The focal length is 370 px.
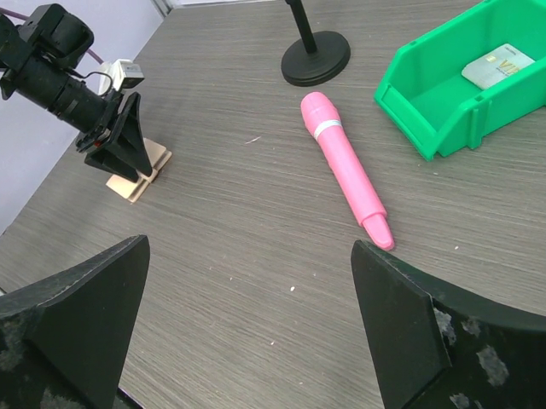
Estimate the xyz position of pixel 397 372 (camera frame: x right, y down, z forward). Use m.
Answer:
(0.035, 0.048, 0.105)

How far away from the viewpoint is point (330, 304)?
0.39m

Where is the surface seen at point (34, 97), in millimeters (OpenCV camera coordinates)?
(-304, -136, 450)

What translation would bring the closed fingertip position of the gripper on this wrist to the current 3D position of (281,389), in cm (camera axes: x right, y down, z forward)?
(1.9, 16.6, 21.5)

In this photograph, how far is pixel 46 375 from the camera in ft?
0.25

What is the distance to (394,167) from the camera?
17.47 inches

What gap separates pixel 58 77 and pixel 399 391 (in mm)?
517

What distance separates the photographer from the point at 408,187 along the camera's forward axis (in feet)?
1.39

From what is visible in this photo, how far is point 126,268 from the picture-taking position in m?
0.12

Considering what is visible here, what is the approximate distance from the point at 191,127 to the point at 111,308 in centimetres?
53.8

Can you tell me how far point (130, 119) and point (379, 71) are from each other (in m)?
0.36

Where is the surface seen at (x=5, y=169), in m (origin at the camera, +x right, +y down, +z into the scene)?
(-0.537, -0.071, 0.706)

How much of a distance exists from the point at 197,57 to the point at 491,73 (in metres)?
0.51

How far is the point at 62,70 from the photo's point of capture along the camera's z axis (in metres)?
0.47

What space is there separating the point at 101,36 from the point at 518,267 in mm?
889

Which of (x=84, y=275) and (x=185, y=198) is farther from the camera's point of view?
(x=185, y=198)

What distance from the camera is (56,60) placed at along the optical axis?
45.6 cm

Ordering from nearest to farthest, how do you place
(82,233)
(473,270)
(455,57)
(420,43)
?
(473,270) < (420,43) < (455,57) < (82,233)

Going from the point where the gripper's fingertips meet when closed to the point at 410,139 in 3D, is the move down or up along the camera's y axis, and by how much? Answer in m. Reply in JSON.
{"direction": "up", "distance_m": 0.091}

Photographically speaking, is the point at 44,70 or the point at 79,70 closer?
the point at 44,70

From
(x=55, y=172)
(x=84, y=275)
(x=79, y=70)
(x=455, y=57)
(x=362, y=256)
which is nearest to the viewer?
(x=84, y=275)

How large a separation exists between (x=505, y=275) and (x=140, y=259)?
0.34m

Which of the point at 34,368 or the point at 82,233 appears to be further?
the point at 82,233

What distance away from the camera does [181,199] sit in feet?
1.77

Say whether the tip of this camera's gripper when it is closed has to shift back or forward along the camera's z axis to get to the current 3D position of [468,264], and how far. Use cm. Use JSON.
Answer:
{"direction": "forward", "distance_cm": 21.4}

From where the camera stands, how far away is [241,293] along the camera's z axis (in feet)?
1.41

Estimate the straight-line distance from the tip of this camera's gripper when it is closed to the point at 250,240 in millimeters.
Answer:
315
